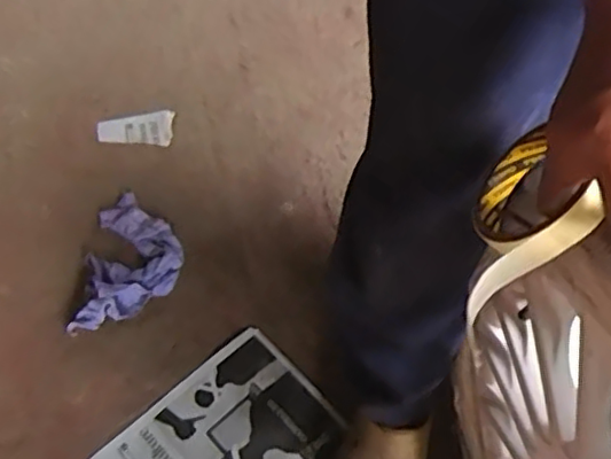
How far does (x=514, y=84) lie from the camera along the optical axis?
1.389ft

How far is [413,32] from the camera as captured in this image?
0.46 m

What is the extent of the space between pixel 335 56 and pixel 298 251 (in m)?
0.39

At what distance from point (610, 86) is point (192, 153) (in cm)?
90.4

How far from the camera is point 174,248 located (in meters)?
1.03

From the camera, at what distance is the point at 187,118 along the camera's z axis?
1205mm

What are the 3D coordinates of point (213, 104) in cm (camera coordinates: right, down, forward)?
(-15.8, -21.5, 122.0)

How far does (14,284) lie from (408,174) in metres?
0.75

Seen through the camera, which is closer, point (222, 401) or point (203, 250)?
point (222, 401)

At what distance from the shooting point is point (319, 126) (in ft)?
3.79

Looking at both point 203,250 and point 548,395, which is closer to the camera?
point 548,395

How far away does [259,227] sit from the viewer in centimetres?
106.6

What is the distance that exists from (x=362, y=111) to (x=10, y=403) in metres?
0.68

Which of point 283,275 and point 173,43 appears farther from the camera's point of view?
point 173,43

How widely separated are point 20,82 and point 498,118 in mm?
1090

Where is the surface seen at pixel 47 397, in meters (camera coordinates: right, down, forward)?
(-0.338, 0.220, 0.922)

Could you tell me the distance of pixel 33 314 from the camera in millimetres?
1011

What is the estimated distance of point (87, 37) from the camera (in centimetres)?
138.8

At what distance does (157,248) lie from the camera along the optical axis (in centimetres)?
103.6

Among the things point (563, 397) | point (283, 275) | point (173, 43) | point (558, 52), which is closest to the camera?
point (558, 52)

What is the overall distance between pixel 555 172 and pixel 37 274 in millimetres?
863

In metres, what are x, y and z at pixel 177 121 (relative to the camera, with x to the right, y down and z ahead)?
(-0.219, -0.184, 1.203)

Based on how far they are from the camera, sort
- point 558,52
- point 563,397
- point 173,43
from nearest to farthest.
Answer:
1. point 558,52
2. point 563,397
3. point 173,43
